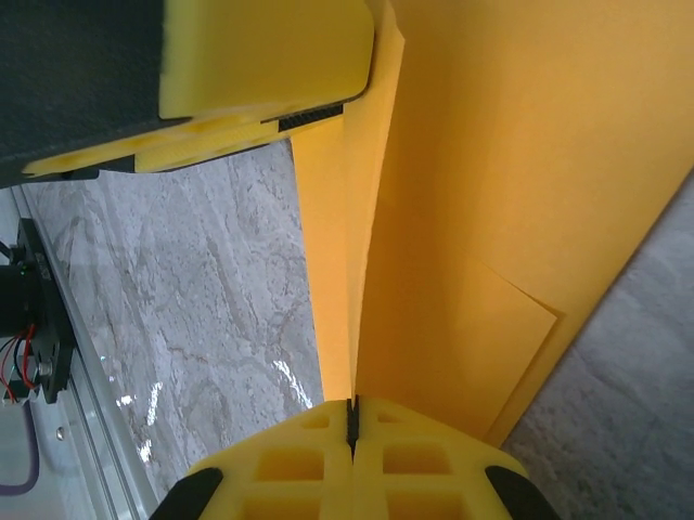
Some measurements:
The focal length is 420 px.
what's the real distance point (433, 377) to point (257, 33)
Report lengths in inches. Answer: 2.9 in
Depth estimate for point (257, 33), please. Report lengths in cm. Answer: 6.1 cm
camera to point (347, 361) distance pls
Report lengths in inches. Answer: 4.3 in
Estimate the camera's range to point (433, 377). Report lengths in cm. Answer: 9.3 cm
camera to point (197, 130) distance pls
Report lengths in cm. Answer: 7.0 cm
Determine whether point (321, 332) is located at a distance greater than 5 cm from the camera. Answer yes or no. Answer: yes
